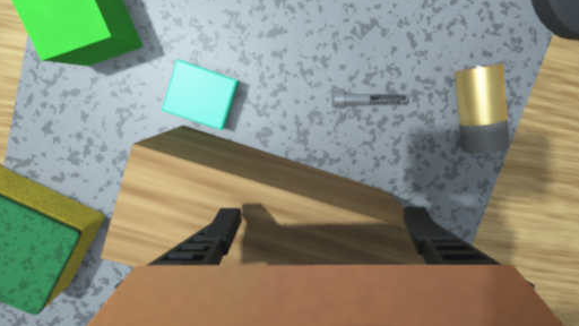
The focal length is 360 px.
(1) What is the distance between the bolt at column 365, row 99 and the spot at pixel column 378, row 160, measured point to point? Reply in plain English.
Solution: Approximately 5.1 centimeters.
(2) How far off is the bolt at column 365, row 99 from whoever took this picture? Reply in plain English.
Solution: Roughly 26.2 centimeters from the viewpoint.
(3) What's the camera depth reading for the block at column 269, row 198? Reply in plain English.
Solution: I'd say 18.4 centimeters.
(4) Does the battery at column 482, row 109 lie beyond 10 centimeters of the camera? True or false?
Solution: true
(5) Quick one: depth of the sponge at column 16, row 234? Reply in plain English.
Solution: Estimated at 24.4 centimeters.
